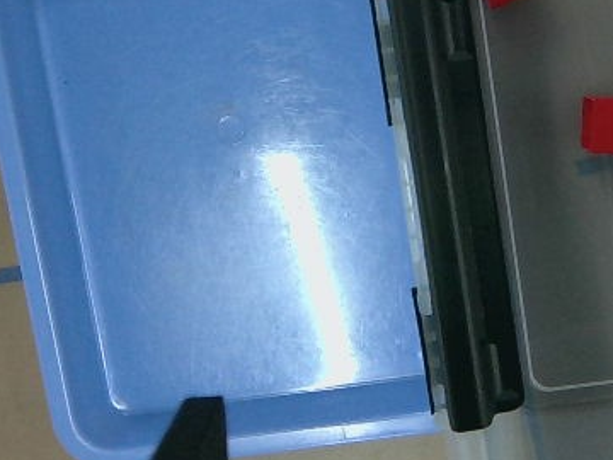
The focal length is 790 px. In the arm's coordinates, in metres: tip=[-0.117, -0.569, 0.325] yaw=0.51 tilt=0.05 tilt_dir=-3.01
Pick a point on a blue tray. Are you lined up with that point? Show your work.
Blue tray: at (177, 51)
Where the gripper would land: (461, 230)
Error right in the picture: about -0.170 m
Error up in the picture: about 0.072 m
Picture right, in the arm's axes = (cos(yaw), sin(yaw)) = (cos(0.51), sin(0.51)) = (0.873, 0.488)
Picture up, in the arm's axes = (-sin(yaw), cos(yaw)) = (-0.488, 0.873)
Move = error right * picture right + error up * picture up = -0.170 * (0.873, 0.488) + 0.072 * (-0.488, 0.873) = (-0.184, -0.020) m
Target = tip + move = (-0.117, -0.569) + (-0.184, -0.020) = (-0.301, -0.589) m
Distance to move = sqrt((-0.184)^2 + (-0.020)^2) = 0.185 m
Lined up (within 0.02 m)? 0.185 >= 0.02, so no
